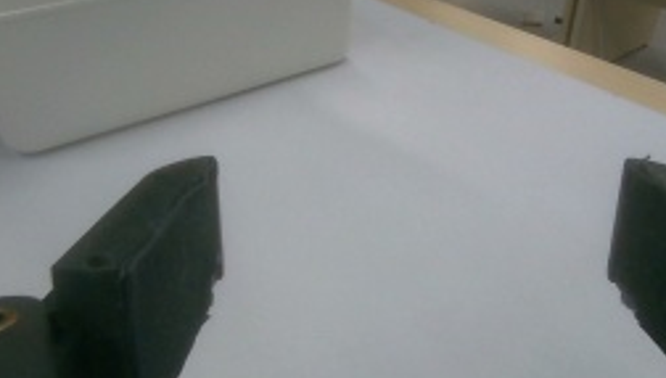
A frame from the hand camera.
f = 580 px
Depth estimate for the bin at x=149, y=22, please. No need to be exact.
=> 361mm from the camera.
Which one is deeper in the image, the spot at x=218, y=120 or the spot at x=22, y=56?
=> It would be the spot at x=218, y=120.
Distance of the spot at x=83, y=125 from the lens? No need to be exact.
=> About 374mm from the camera.
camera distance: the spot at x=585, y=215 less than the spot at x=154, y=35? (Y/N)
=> Y.
